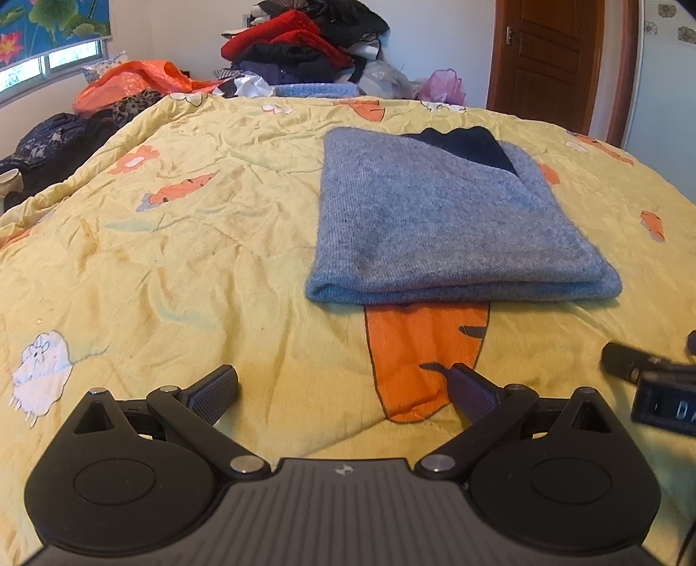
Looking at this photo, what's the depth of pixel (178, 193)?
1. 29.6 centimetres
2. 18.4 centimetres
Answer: 1
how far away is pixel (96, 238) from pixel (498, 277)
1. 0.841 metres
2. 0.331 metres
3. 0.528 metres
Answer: 2
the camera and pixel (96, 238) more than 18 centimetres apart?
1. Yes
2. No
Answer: 1
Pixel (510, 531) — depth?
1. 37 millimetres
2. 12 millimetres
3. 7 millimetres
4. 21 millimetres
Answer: 1
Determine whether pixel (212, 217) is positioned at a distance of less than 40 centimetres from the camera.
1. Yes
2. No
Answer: 1
